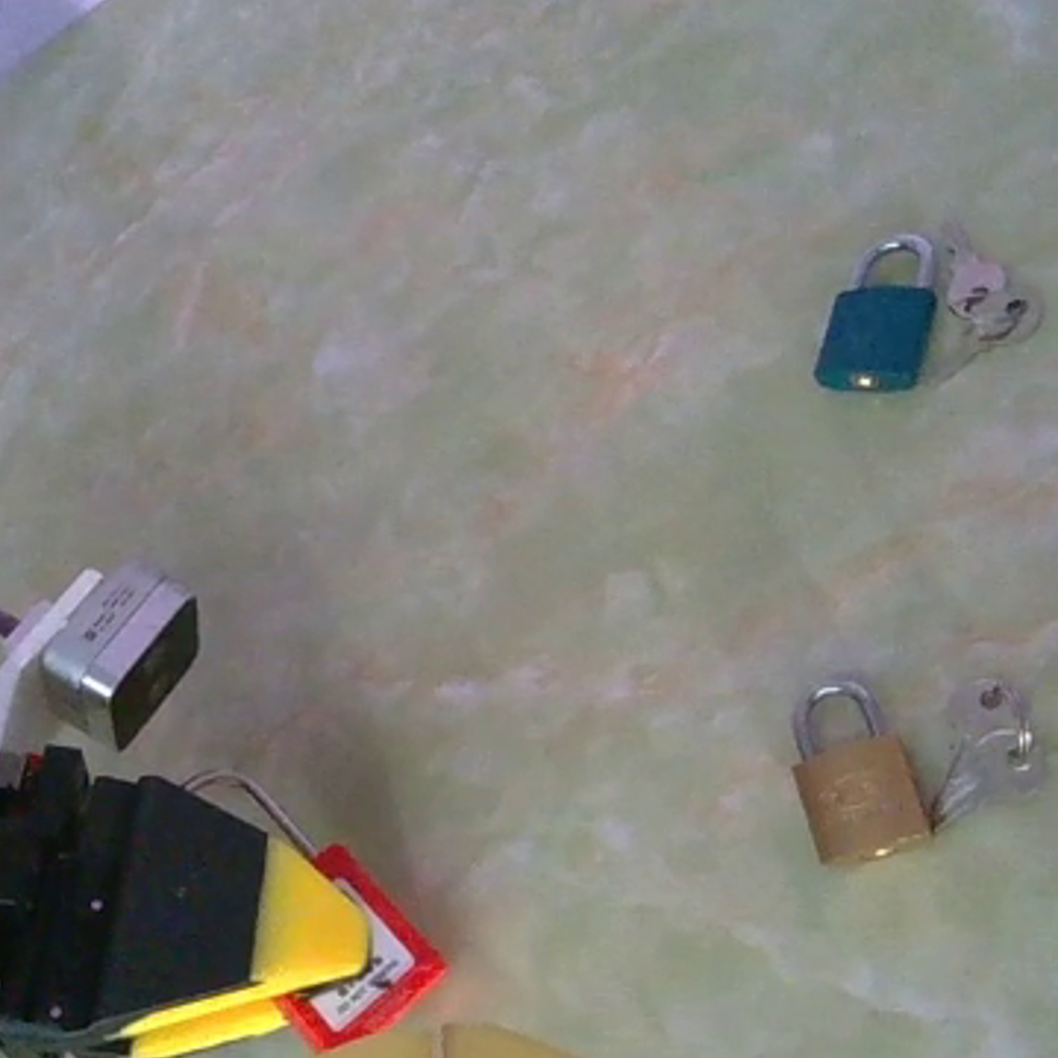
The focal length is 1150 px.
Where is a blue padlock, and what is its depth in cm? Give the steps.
Location: (874, 342)
Opposite edges: (836, 301), (930, 328)
Apparent span = sqrt((930 - 836)^2 + (328 - 301)^2) = 98 px
True span ≈ 2.5 cm
Distance from the camera = focal length * true span / apparent span = 1150 * 2.5 / 98 = 29.3 cm
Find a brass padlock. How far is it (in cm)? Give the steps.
Location: (856, 789)
Opposite edges: (797, 789), (905, 753)
Apparent span = sqrt((905 - 797)^2 + (789 - 753)^2) = 114 px
True span ≈ 2.5 cm
Distance from the camera = focal length * true span / apparent span = 1150 * 2.5 / 114 = 25.2 cm
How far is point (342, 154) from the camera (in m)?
0.457
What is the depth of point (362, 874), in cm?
30.5
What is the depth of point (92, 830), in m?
0.278
